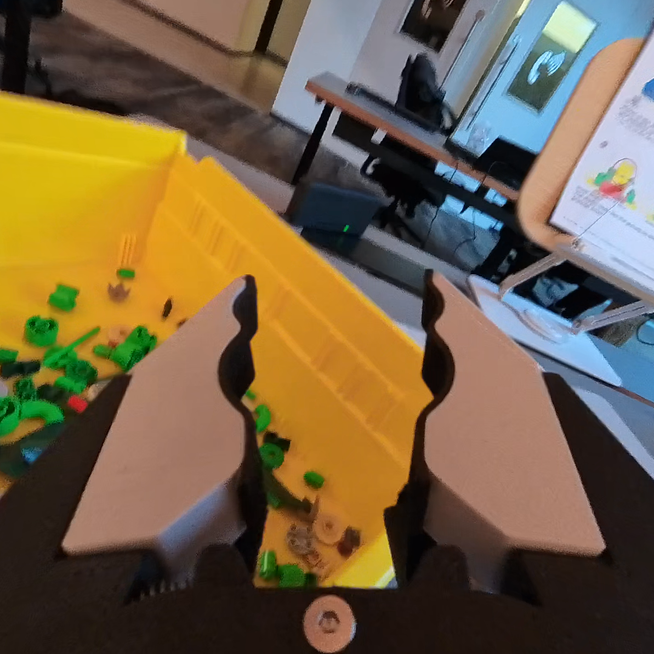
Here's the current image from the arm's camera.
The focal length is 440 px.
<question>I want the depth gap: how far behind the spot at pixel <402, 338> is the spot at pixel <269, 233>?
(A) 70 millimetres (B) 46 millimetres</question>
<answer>B</answer>
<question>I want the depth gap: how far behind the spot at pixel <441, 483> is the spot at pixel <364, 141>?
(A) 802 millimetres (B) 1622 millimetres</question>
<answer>B</answer>
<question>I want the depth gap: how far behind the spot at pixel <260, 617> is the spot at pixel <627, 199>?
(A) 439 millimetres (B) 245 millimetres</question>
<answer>A</answer>
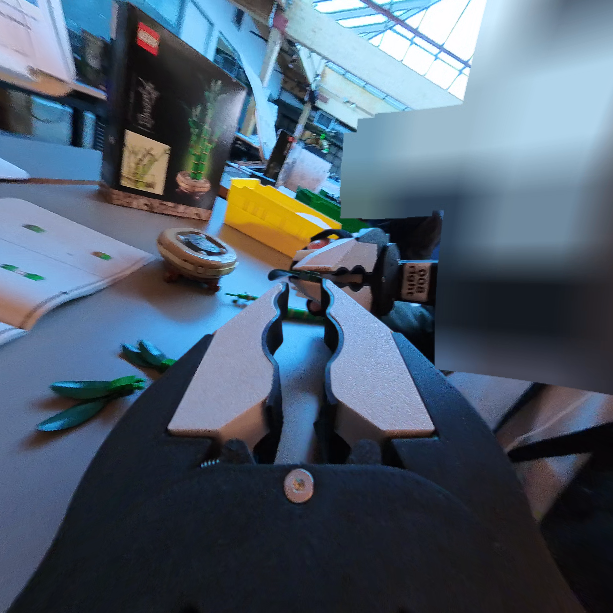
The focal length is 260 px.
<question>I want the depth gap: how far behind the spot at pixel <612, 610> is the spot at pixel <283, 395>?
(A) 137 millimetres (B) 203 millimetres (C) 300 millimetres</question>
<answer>A</answer>
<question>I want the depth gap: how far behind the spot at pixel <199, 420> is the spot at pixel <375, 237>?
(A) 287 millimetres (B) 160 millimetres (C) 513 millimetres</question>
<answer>B</answer>
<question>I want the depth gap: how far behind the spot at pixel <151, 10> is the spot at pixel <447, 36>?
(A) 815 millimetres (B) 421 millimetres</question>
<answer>A</answer>
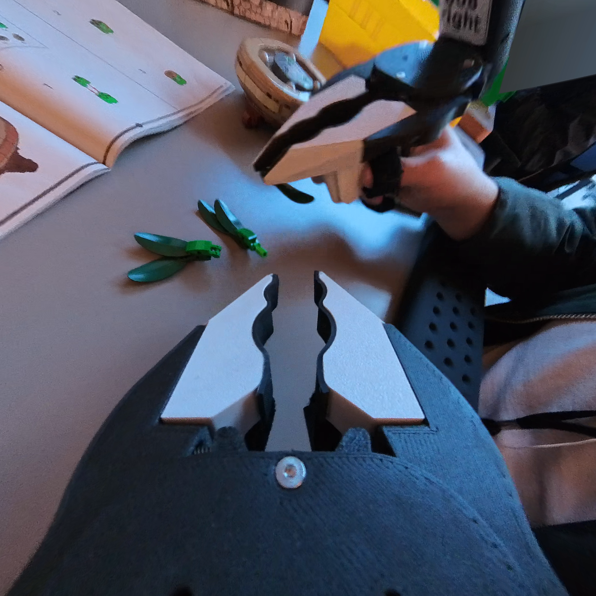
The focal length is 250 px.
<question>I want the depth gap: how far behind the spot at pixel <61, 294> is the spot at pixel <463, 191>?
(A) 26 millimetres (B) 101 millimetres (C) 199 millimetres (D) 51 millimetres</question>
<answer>B</answer>
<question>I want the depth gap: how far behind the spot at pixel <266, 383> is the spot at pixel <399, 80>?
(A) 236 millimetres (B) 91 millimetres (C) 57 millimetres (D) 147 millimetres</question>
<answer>B</answer>
